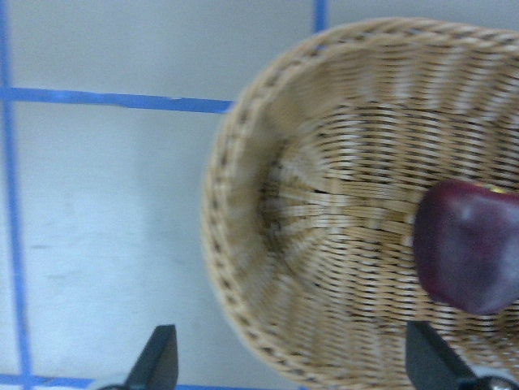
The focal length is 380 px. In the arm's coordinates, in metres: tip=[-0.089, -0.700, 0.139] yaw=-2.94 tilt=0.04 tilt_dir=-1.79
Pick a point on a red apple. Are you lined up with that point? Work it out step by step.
Red apple: at (465, 235)
Going straight down, the gripper lands at: (274, 257)
Offset right in the picture ~ 0.120 m
Offset up in the picture ~ 0.022 m
Picture right, in the arm's axes = (cos(yaw), sin(yaw)) = (cos(-2.94), sin(-2.94)) = (-0.980, -0.200)
Picture up, in the arm's axes = (-sin(yaw), cos(yaw)) = (0.200, -0.980)
Move = offset right * picture right + offset up * picture up = 0.120 * (-0.980, -0.200) + 0.022 * (0.200, -0.980) = (-0.113, -0.046) m
New position = tip + move = (-0.089, -0.700) + (-0.113, -0.046) = (-0.202, -0.746) m
Length of the move = sqrt((-0.113)**2 + (-0.046)**2) = 0.122 m
Lined up (within 0.02 m)? 0.122 >= 0.02, so no
